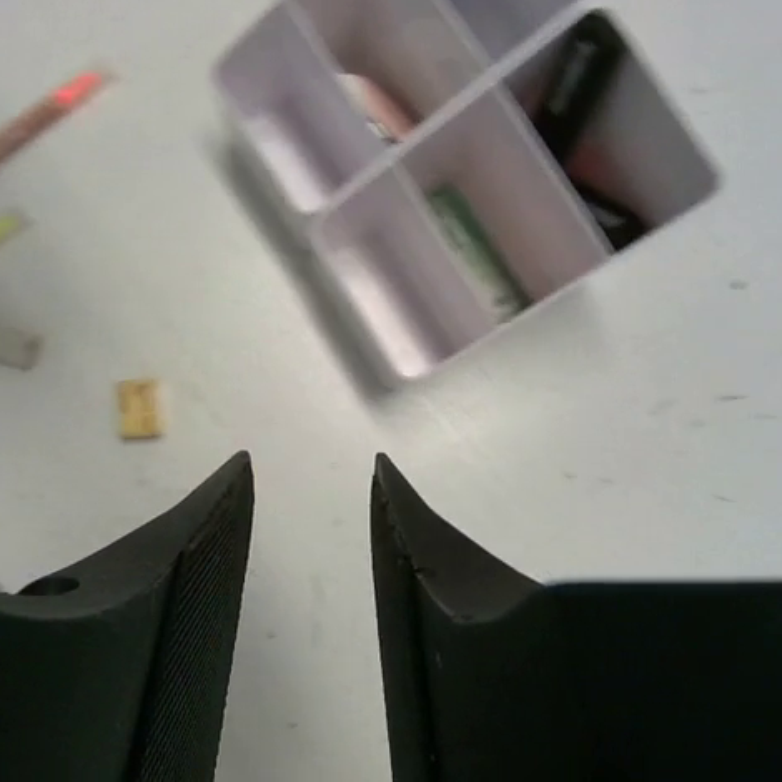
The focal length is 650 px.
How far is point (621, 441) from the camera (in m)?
0.385
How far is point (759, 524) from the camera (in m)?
0.384
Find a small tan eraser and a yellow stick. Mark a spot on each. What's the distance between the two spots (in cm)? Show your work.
Small tan eraser: pixel (140, 400), depth ≈ 37.4 cm
Yellow stick: pixel (7, 225), depth ≈ 38.3 cm
Difference across the image ≈ 13.2 cm
Depth difference = 38.3 − 37.4 = 0.9 cm
Straight-line distance = √(difference across the image² + depth difference²) = √(13.2² + 0.9²) = 13.2 cm
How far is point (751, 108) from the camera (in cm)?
40.3
